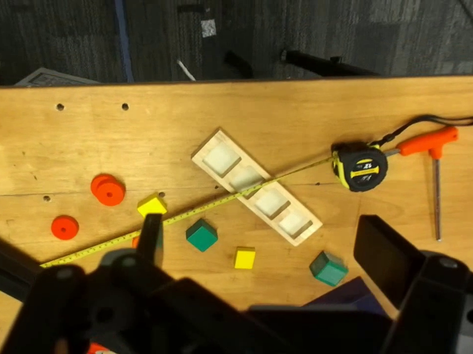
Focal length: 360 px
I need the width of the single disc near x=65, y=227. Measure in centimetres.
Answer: 3.9 centimetres
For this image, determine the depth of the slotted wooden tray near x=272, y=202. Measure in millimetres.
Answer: 516 millimetres
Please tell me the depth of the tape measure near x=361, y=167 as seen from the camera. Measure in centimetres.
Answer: 46.7 centimetres
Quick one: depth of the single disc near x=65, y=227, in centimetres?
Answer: 50.9 centimetres
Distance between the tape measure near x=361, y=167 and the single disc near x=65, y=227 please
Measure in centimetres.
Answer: 40.8 centimetres
